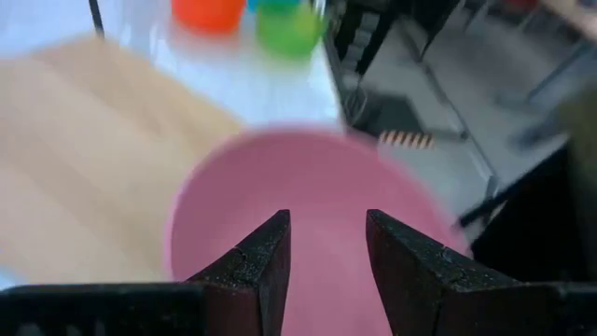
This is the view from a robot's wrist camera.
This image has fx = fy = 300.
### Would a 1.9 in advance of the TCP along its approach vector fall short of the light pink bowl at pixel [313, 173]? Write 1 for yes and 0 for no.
1

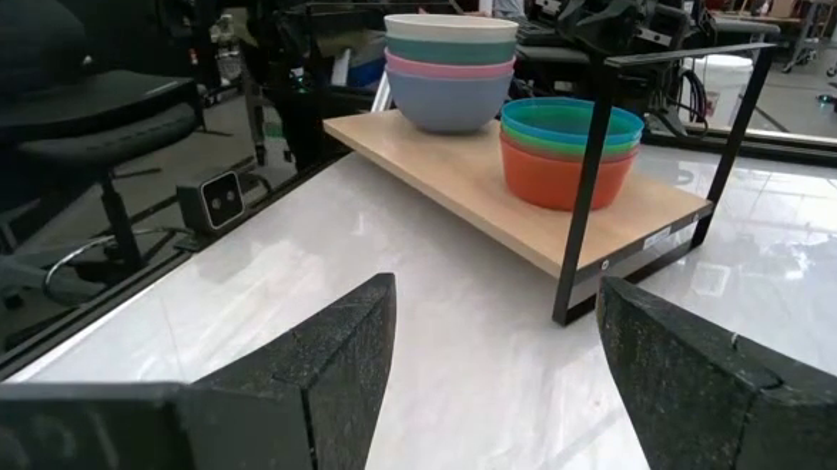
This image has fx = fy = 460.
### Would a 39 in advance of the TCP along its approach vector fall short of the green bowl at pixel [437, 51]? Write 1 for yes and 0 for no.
0

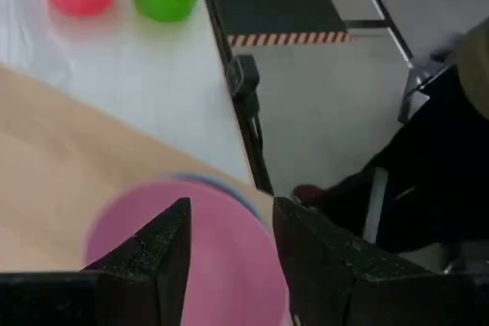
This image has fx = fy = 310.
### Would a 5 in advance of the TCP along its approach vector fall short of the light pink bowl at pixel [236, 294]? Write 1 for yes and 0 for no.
0

